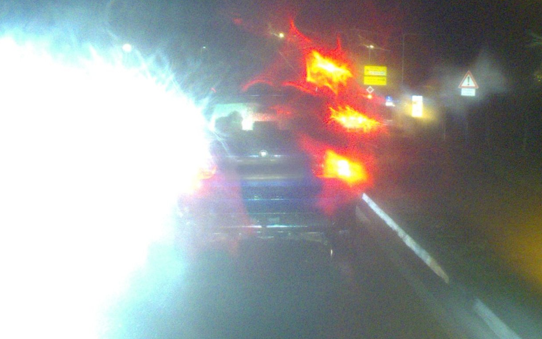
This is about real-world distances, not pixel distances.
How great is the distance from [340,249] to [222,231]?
1094 millimetres

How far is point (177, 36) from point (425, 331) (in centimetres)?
419

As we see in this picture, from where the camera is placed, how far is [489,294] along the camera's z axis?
11.6 metres

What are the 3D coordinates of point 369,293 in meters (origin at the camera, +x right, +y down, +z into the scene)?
(0.84, 1.05, 12.91)

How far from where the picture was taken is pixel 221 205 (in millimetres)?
13739

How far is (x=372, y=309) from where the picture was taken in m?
11.8

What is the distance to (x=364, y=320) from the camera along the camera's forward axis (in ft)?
36.4

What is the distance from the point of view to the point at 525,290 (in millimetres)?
11603

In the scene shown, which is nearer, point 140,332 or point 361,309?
point 140,332

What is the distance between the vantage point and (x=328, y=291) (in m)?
13.6

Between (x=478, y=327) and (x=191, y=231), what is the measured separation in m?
3.74

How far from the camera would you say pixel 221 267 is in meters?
14.0

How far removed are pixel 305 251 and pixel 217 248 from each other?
87cm

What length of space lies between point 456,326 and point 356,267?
125 inches

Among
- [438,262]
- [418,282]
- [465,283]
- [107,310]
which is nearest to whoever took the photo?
[107,310]

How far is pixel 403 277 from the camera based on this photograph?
13794 millimetres

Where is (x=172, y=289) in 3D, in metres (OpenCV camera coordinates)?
(-0.87, 1.05, 13.37)

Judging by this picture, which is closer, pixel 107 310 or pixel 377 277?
pixel 107 310

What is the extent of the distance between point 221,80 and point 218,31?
45 centimetres

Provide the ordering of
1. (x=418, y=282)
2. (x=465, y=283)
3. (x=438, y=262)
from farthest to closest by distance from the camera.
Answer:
(x=438, y=262) > (x=418, y=282) > (x=465, y=283)

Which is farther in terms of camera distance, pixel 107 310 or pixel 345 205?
pixel 345 205

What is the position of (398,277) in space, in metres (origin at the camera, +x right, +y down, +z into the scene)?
(1.16, 0.98, 13.79)

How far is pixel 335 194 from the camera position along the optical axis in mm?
13763
